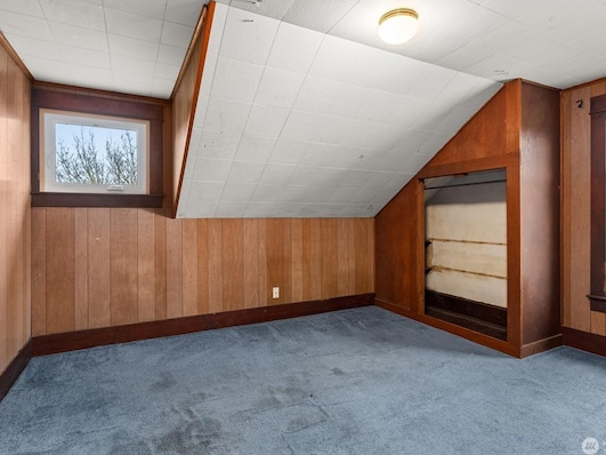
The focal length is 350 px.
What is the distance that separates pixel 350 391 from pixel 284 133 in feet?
6.09

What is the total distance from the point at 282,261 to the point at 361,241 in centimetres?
107

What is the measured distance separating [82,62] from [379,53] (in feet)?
6.79

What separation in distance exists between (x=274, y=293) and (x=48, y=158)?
2.38 metres

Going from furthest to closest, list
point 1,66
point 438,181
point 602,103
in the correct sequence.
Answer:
point 438,181 > point 602,103 > point 1,66

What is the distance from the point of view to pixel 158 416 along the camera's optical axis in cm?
195

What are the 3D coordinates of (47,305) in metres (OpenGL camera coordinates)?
(-2.08, -0.64, -2.84)

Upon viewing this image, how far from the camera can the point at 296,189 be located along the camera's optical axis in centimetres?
338

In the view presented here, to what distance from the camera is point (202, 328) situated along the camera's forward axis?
340cm

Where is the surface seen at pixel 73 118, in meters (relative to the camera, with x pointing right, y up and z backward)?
(-1.94, 0.93, -2.93)

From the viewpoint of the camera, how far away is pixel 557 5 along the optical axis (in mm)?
1779

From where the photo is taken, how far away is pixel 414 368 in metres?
2.55

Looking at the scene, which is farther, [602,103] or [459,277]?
[459,277]

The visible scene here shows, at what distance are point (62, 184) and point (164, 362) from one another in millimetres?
1716

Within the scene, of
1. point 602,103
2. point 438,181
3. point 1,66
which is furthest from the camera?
point 438,181

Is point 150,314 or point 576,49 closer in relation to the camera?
point 576,49

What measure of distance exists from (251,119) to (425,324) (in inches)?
102

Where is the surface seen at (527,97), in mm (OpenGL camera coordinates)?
(1792, 1033, -2771)

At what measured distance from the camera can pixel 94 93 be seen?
9.71ft

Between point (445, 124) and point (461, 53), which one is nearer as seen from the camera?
point (461, 53)

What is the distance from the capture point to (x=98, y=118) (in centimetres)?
302

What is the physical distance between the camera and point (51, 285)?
286cm

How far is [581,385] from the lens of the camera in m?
2.30
